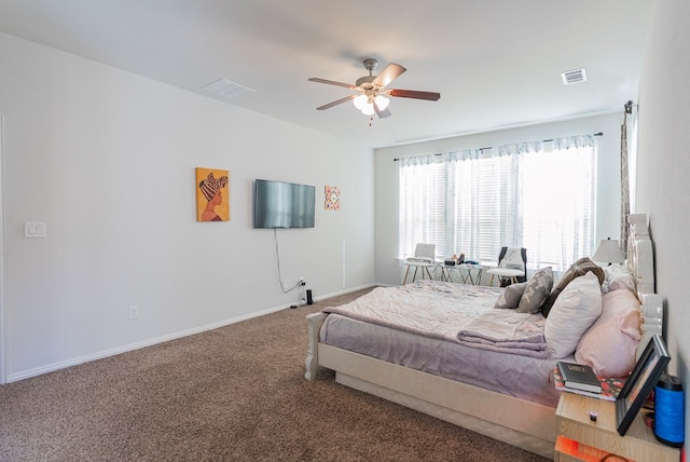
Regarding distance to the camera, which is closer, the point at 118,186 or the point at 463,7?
the point at 463,7

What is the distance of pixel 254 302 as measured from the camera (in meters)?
4.64

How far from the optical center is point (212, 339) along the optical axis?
3.73m

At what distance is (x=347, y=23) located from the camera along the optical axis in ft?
8.21

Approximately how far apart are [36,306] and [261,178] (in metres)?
2.70

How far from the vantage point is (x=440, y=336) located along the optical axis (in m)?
2.26

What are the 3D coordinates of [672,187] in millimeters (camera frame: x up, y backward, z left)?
(187, -1445, -1402)

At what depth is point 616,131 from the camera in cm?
452

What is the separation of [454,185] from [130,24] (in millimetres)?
4852

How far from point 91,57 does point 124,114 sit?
526 mm

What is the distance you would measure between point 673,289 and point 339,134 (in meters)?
4.95

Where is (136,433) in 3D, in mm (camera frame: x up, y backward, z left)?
(-1255, -2094, 1295)

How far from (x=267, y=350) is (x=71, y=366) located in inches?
67.6

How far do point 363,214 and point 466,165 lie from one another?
2077 mm

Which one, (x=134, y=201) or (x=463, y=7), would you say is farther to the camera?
(x=134, y=201)

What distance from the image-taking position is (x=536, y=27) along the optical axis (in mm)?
2555

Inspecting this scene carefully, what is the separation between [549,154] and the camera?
4.98 metres

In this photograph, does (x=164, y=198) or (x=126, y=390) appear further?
(x=164, y=198)

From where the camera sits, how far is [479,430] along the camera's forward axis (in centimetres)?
210

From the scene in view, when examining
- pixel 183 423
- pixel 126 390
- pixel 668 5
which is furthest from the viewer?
pixel 126 390

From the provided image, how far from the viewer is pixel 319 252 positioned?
5.63 m

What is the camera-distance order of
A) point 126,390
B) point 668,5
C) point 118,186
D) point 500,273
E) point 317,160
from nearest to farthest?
point 668,5
point 126,390
point 118,186
point 500,273
point 317,160

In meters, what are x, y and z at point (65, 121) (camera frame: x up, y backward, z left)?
(0.98, -3.01, 2.50)
